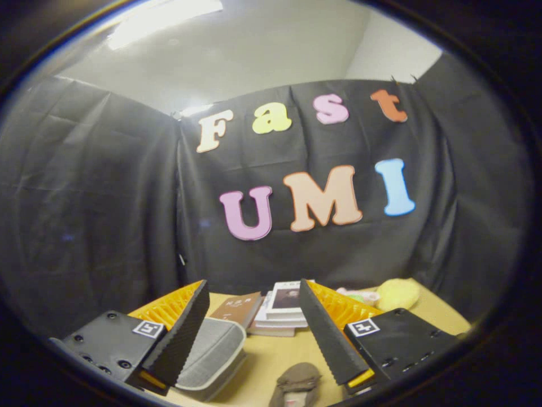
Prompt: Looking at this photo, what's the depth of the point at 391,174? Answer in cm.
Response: Depth: 79.7 centimeters.

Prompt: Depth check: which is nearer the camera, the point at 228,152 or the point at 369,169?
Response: The point at 369,169.

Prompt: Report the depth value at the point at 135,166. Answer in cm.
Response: 85.7 centimeters or so.

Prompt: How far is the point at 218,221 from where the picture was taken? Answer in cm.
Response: About 103.6 centimeters.

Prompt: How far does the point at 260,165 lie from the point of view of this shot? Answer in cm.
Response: Depth: 100.6 centimeters.

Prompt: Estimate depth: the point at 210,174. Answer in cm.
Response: It's roughly 109.1 centimeters from the lens.

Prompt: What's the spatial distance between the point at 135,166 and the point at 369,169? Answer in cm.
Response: Roughly 129.6 centimeters.

